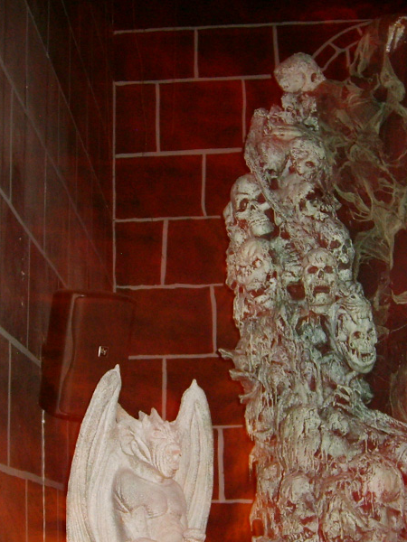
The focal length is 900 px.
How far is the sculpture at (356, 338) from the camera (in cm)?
293.0
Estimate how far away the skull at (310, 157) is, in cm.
310.0
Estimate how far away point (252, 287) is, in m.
2.875
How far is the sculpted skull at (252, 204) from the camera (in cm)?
300.0
